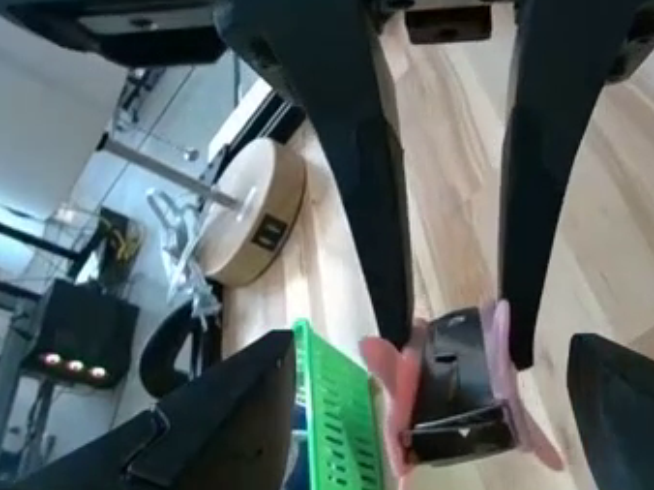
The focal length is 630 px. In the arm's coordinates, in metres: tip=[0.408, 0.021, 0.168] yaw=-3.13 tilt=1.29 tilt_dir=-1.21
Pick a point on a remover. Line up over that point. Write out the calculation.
Remover: pixel (453, 388)
Going straight down, the gripper lands at: (445, 371)
Error right in the image ≈ 0.001 m
Error up in the image ≈ -0.004 m
Image right, in the arm's axes = (cos(yaw), sin(yaw)) = (cos(-3.13), sin(-3.13)) = (-1.000, -0.012)
Image up, in the arm's axes = (-sin(yaw), cos(yaw)) = (0.012, -1.000)
Move = error right × image right + error up × image up = 0.001 × (-1.000, -0.012) + (-0.004) × (0.012, -1.000) = (-0.001, 0.004) m
Goal = tip + move = (0.408, 0.021) + (-0.001, 0.004) = (0.407, 0.025) m
Distance to move = √((-0.001)² + 0.004²) = 0.004 m
Lined up before the move (within 0.02 m)? 0.004 < 0.02, so yes
